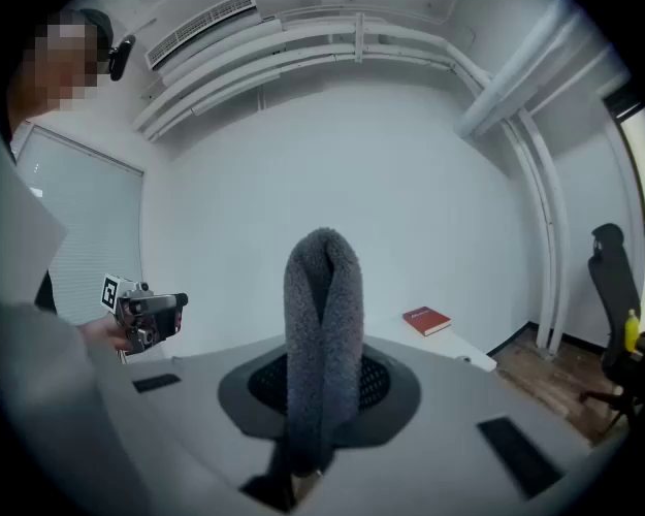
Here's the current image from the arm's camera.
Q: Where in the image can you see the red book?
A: (427,319)
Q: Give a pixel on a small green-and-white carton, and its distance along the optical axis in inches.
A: I don't see any small green-and-white carton in this image.
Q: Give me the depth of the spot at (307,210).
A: Estimated at 37.7 inches.
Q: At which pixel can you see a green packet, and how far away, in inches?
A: I don't see any green packet in this image.
